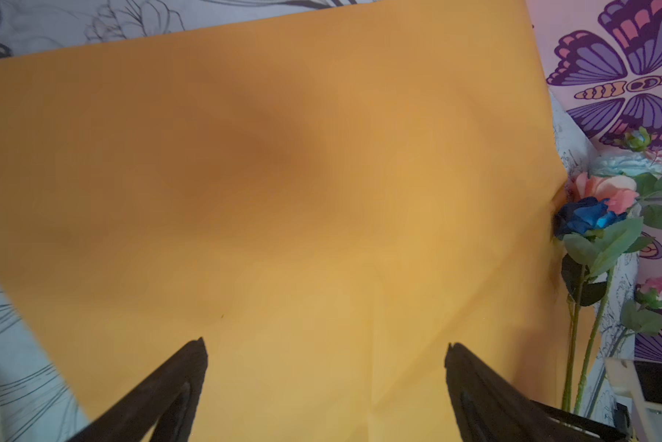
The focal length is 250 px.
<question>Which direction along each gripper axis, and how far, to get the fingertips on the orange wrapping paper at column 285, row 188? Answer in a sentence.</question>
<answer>Move 26 mm to the left, 25 mm up and 106 mm forward.</answer>
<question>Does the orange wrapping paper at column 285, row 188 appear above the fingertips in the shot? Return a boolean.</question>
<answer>True.</answer>
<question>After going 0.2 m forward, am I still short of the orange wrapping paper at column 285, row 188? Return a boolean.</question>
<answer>false</answer>
